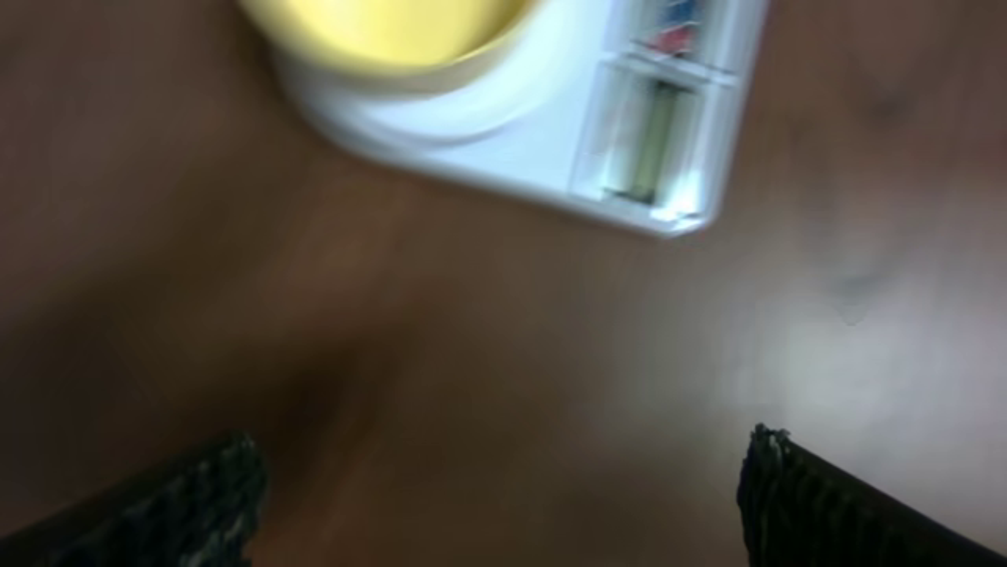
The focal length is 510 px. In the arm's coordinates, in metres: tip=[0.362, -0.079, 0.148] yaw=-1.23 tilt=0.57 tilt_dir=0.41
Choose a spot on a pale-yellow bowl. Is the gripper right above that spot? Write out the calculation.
Pale-yellow bowl: pixel (425, 54)
Spot straight below the gripper: (518, 390)
Gap right in the picture ≈ -0.042 m
Gap up in the picture ≈ 0.150 m
Picture right, in the arm's axes = (cos(yaw), sin(yaw)) = (cos(-1.23), sin(-1.23)) = (0.334, -0.942)
Picture up, in the arm's axes = (-sin(yaw), cos(yaw)) = (0.942, 0.334)
Move = gap right × picture right + gap up × picture up = -0.042 × (0.334, -0.942) + 0.150 × (0.942, 0.334) = (0.127, 0.090) m
Target = tip + move = (0.362, -0.079) + (0.127, 0.090) = (0.489, 0.011) m
Length of the move = √(0.127² + 0.090²) = 0.156 m
Lined up (within 0.02 m)? 0.156 ≥ 0.02, so no
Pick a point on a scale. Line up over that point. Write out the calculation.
Scale: pixel (589, 131)
Spot straight below the gripper: (518, 390)
Gap right in the picture ≈ 0.031 m
Gap up in the picture ≈ 0.121 m
Picture right, in the arm's axes = (cos(yaw), sin(yaw)) = (cos(-1.23), sin(-1.23)) = (0.334, -0.942)
Picture up, in the arm's axes = (-sin(yaw), cos(yaw)) = (0.942, 0.334)
Move = gap right × picture right + gap up × picture up = 0.031 × (0.334, -0.942) + 0.121 × (0.942, 0.334) = (0.124, 0.011) m
Target = tip + move = (0.362, -0.079) + (0.124, 0.011) = (0.486, -0.068) m
Length of the move = √(0.124² + 0.011²) = 0.124 m
Lined up already (within 0.02 m)? 0.124 ≥ 0.02, so no
